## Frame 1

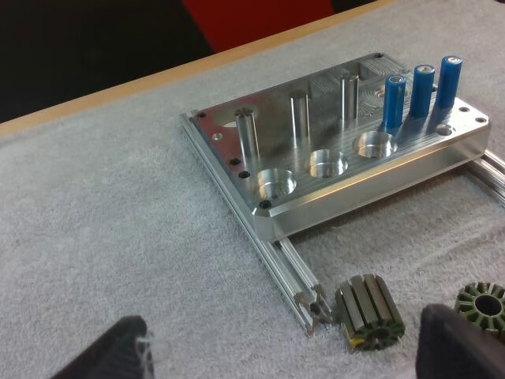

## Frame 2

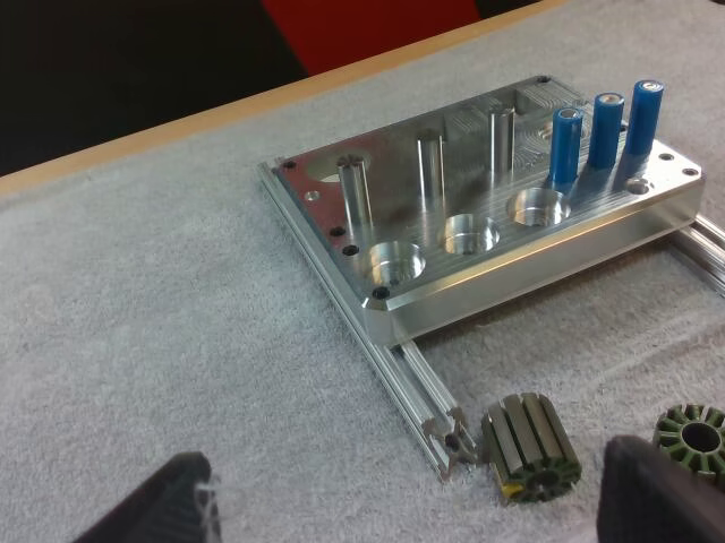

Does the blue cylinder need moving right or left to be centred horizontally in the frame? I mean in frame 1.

left

